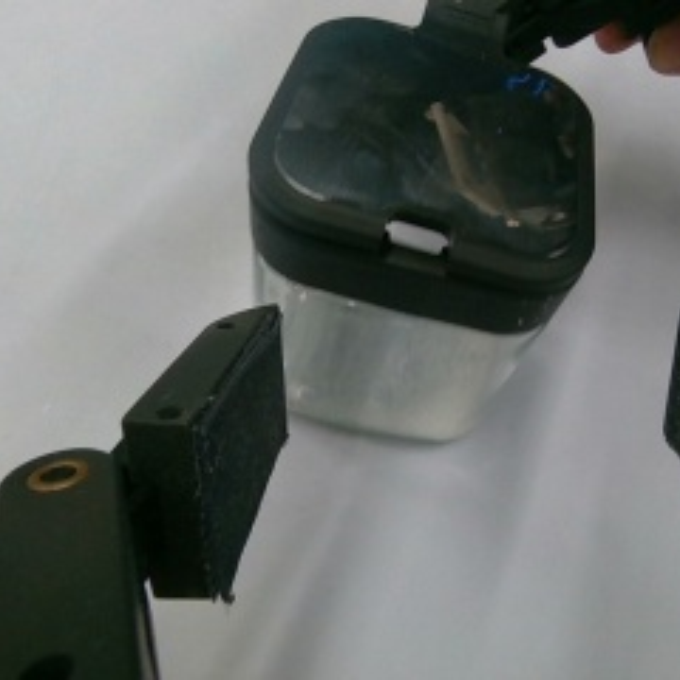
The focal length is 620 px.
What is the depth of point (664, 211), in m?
0.269
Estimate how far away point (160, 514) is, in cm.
7.3
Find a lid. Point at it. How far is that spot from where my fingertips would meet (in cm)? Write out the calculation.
Where the fingertips would meet: pixel (472, 375), depth ≈ 11.2 cm
Lid: pixel (423, 194), depth ≈ 12.6 cm
Forward = object depth − fingertip depth = 12.6 − 11.2 = 1.4 cm
Right of the fingertips ≈ -0.9 cm
Down from the fingertips ≈ -3.6 cm
Straight-line distance = √(forward² + right² + down²) = √(1.4² + (-0.9)² + (-3.6)²) = 4.0 cm
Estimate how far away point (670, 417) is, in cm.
11.5
